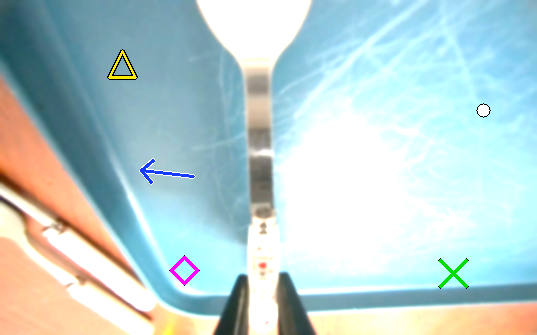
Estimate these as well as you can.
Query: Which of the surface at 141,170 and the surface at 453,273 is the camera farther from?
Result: The surface at 453,273.
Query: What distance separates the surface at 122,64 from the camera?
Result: Roughly 2.3 inches.
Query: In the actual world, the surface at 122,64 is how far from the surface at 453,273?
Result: Roughly 8.7 inches.
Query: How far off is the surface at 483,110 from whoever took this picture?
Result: Roughly 2.7 inches.
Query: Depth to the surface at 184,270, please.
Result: Roughly 4.8 inches.
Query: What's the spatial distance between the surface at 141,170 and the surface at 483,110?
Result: Roughly 5.3 inches.
